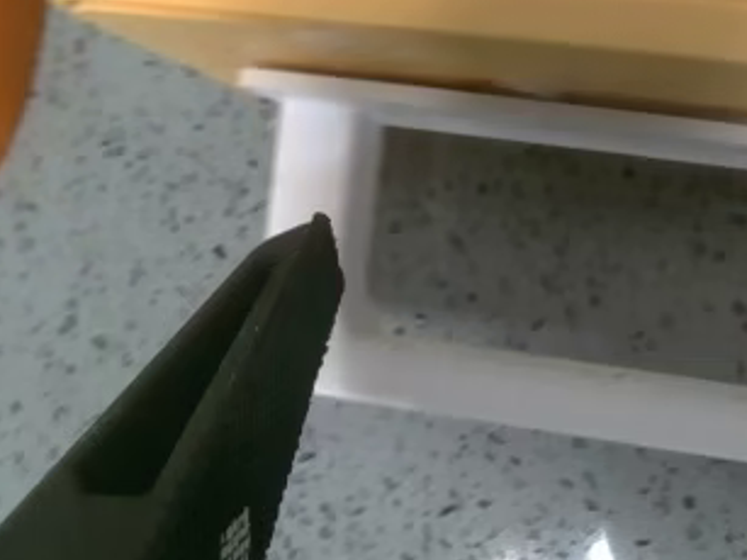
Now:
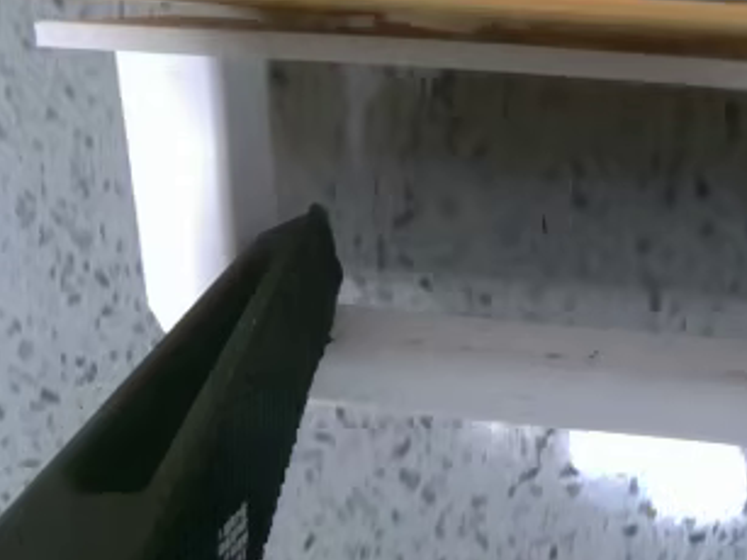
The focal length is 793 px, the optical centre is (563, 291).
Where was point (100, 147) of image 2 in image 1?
hidden
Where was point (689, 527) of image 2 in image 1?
out of view
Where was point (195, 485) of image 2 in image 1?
on the gripper
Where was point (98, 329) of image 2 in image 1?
out of view
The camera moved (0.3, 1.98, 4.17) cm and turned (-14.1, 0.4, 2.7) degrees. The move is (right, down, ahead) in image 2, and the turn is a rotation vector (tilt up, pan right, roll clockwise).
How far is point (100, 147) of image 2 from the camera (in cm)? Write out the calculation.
Match in image 1: hidden, so can't triangulate
Depth by eye ≈ 15.1 cm
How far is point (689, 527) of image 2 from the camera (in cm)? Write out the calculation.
Match in image 1: out of view, so can't triangulate
Depth by eye ≈ 16.3 cm
